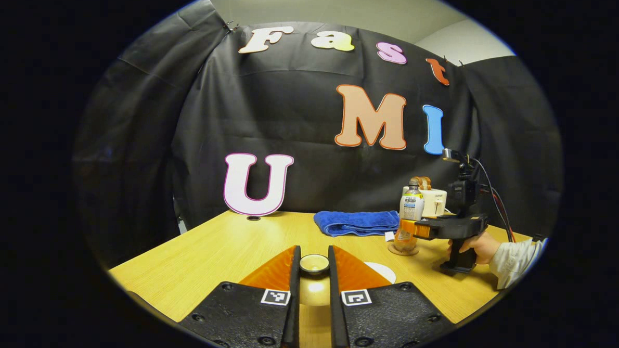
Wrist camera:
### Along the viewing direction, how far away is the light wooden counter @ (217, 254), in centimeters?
~27.1 cm

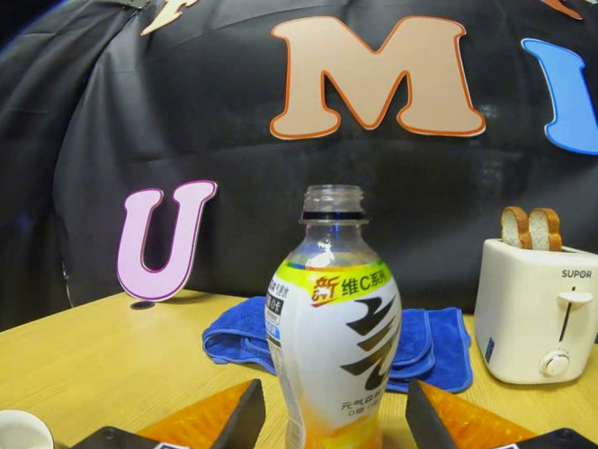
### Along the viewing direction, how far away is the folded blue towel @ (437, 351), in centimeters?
~28.1 cm

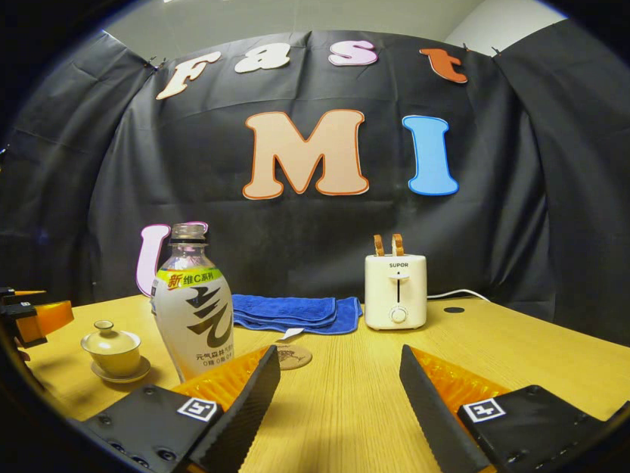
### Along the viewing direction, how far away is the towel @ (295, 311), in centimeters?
~50.2 cm

